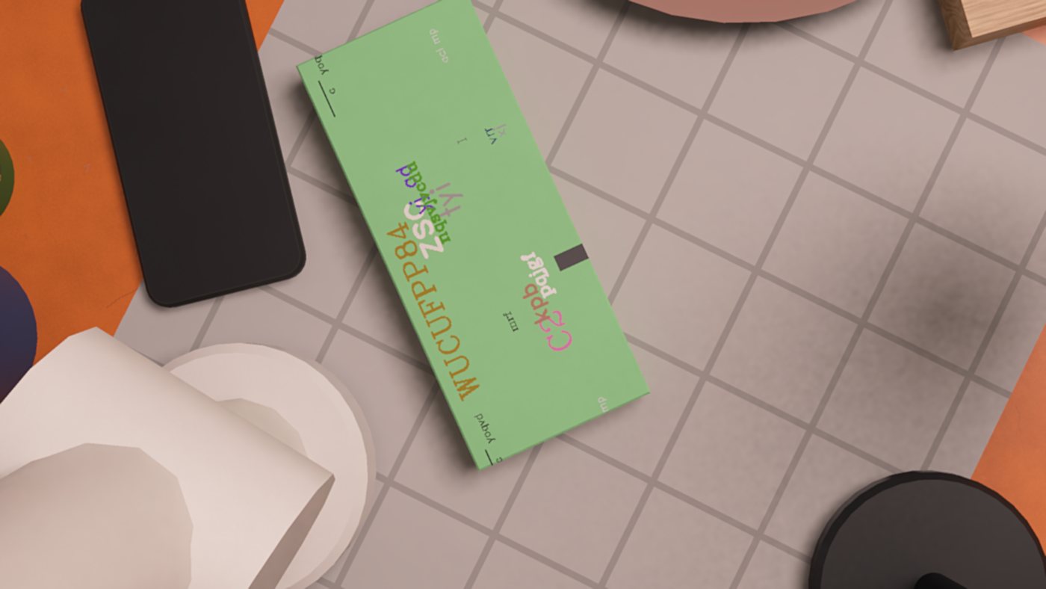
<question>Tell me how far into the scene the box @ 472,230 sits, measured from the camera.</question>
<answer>Roughly 21.5 inches.</answer>
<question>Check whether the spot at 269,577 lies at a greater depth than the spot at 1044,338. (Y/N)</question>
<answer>N.</answer>
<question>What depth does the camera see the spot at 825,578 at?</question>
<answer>Roughly 21.5 inches.</answer>
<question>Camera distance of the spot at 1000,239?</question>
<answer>Roughly 22.3 inches.</answer>
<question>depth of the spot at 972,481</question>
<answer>Roughly 21.7 inches.</answer>
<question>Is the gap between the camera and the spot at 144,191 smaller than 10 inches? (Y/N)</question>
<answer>N.</answer>
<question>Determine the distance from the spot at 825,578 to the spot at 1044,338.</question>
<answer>Roughly 5.6 inches.</answer>
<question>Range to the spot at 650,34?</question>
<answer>Roughly 22.5 inches.</answer>
